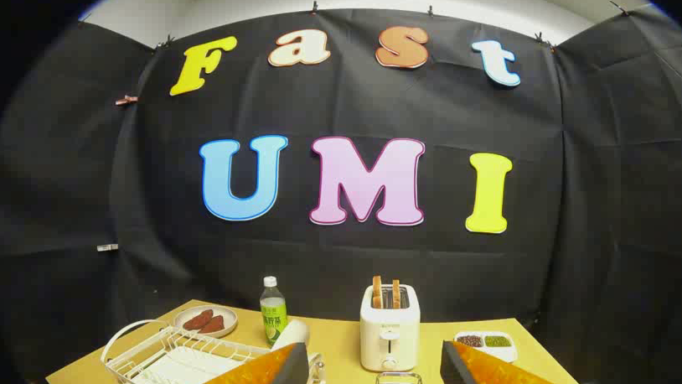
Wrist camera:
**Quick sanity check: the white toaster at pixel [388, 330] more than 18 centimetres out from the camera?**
Yes.

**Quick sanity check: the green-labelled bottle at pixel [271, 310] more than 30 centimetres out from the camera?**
Yes.

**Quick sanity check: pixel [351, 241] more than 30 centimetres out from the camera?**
Yes.

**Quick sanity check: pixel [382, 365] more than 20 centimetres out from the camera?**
Yes.

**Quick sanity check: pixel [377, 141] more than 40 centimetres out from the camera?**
Yes.

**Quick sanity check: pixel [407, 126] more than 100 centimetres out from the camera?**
No.

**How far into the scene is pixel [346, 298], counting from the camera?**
It's 79.4 centimetres away.

